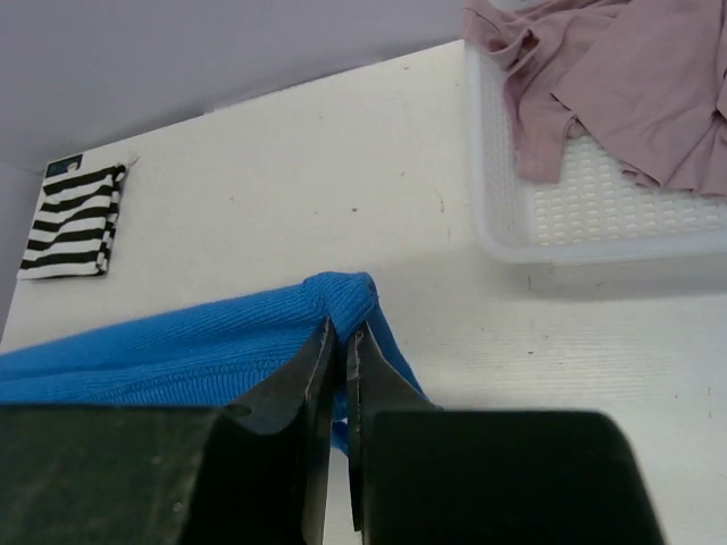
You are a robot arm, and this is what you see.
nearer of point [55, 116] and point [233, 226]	point [233, 226]
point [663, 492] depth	357 millimetres
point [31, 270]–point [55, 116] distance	275 millimetres
